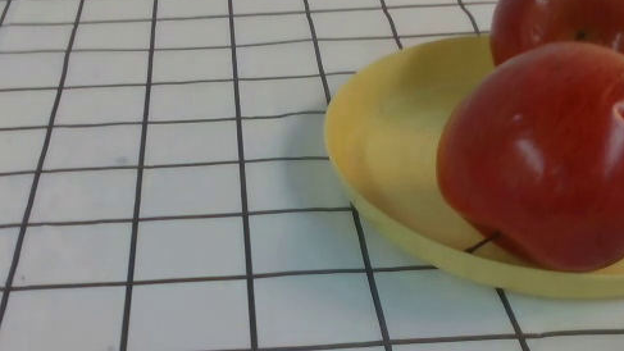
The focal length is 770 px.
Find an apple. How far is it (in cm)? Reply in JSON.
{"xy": [551, 158], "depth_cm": 24.5}
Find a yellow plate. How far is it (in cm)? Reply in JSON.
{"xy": [386, 119], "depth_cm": 37.0}
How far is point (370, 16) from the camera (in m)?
0.46
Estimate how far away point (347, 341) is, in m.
0.27
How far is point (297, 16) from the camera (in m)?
0.46
